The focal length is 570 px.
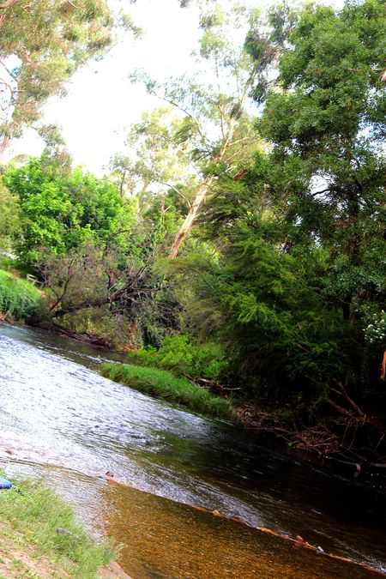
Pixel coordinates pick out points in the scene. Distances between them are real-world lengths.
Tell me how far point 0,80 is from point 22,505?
29.8 metres

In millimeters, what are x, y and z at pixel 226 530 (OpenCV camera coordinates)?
(374, 2730, 6477)

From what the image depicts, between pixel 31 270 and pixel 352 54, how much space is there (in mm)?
26287

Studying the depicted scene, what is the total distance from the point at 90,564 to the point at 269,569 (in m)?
2.47

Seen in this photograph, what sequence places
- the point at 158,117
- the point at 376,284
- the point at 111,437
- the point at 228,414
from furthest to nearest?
the point at 158,117
the point at 228,414
the point at 376,284
the point at 111,437

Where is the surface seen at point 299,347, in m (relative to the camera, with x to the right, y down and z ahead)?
(2.70, 1.48, 14.48)

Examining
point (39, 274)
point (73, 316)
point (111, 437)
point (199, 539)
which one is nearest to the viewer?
point (199, 539)

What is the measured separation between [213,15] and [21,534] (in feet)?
108

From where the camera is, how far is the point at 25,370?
1389cm

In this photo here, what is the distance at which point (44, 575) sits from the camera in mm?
3234

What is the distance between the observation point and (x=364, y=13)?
1647 cm

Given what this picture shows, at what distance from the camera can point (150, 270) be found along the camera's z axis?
2717 centimetres

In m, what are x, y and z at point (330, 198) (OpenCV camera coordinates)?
(3.68, -2.43, 15.27)

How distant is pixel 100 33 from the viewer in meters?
33.1

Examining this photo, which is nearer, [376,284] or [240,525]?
[240,525]

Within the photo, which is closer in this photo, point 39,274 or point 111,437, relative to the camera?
point 111,437

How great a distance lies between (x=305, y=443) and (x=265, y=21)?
22228 mm

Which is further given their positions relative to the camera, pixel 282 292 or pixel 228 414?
pixel 228 414

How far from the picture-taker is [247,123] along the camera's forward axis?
109 feet

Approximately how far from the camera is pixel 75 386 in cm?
1420

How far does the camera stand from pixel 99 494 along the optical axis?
6.16 m

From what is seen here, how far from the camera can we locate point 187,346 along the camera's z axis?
23438mm

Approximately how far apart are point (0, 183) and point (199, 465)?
28.4m
